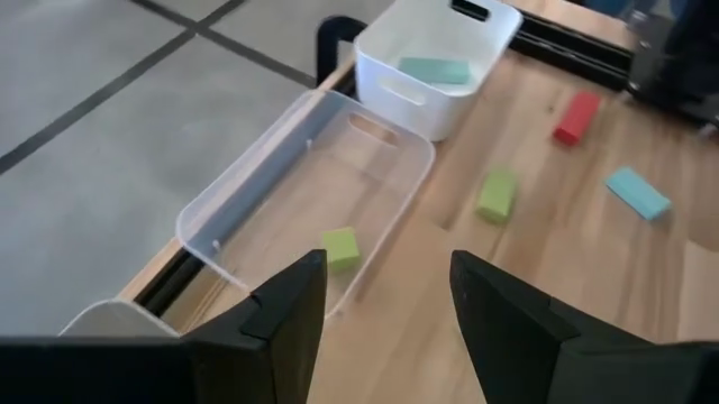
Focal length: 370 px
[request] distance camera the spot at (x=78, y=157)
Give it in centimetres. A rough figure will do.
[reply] About 136 cm.
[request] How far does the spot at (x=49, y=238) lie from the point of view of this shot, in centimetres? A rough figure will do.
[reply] About 120 cm.
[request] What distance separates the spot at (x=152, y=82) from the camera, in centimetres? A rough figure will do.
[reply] About 158 cm.
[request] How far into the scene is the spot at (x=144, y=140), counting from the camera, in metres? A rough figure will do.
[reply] About 1.42 m.
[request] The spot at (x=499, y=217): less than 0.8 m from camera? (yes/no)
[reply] Yes.
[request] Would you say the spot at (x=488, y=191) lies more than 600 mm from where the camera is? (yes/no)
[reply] No.
